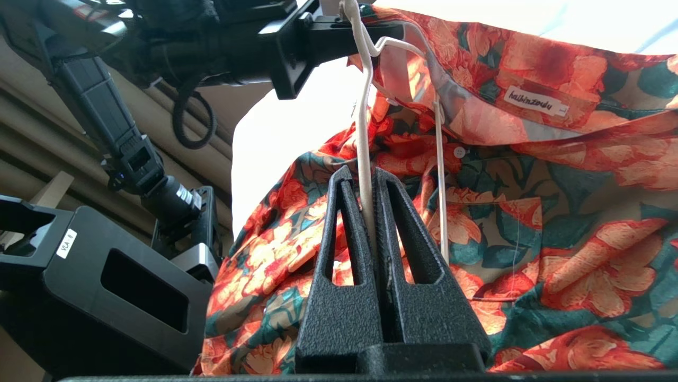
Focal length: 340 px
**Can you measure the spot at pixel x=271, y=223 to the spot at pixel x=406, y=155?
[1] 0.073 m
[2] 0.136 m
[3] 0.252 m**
[3]

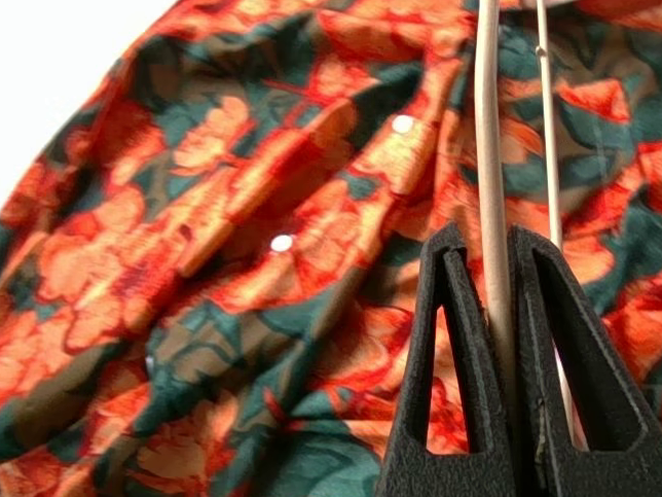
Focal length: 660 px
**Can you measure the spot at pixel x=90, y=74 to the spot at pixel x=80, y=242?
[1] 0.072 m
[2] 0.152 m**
[2]

